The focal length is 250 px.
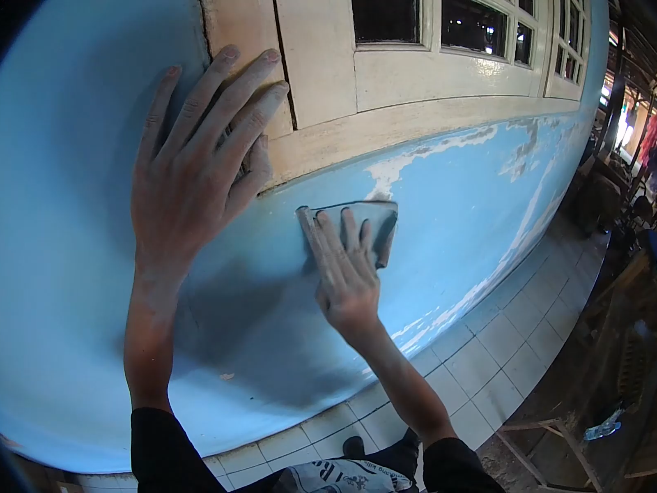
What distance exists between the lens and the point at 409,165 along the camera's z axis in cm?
28.4

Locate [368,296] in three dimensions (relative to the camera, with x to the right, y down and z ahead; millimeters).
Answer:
(41, 51, 257)

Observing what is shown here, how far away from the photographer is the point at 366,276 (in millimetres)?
268

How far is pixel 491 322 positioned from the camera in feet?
4.626

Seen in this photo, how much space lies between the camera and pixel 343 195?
26.5 cm

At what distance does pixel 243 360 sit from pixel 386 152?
39.5 cm

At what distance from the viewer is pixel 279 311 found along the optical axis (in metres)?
0.346

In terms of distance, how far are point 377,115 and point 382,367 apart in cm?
30.0

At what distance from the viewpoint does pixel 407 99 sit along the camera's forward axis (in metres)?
0.215

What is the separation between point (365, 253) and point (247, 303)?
0.159 metres

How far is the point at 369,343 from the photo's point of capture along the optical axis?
29.2cm

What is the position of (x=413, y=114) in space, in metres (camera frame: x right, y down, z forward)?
(0.090, -0.144, 0.237)

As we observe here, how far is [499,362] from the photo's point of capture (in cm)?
121.6

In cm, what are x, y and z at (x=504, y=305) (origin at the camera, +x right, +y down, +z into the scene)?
(127.9, 42.9, 148.0)

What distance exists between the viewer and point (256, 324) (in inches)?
13.35
